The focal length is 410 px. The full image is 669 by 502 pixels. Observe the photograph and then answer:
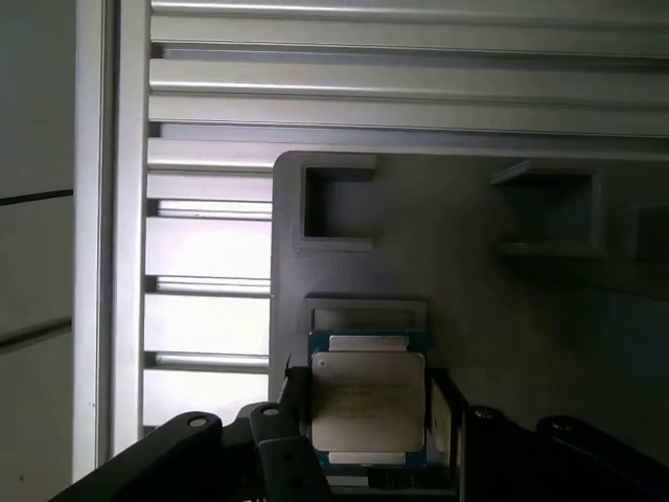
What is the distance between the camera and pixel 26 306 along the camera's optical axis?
1048 millimetres

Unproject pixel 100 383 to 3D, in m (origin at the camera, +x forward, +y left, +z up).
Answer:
(0.214, 0.123, -0.066)

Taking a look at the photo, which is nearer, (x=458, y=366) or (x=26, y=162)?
(x=458, y=366)

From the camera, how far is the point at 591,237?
16.6 cm

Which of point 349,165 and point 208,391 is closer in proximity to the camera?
point 349,165

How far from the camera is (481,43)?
0.207 metres

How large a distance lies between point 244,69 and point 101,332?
6.06 inches

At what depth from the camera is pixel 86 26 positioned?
0.206 metres

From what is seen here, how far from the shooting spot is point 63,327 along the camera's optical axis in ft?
3.432

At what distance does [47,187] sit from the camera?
103.4cm

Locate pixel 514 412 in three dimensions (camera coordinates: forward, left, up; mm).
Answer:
(206, -90, -79)

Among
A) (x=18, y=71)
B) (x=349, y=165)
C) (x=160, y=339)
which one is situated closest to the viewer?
(x=349, y=165)

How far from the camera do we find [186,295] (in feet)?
0.699

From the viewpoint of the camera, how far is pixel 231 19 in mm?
207

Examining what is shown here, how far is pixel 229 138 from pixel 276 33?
0.189 feet

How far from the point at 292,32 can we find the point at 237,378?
0.587 ft

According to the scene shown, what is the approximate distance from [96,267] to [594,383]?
0.260 metres
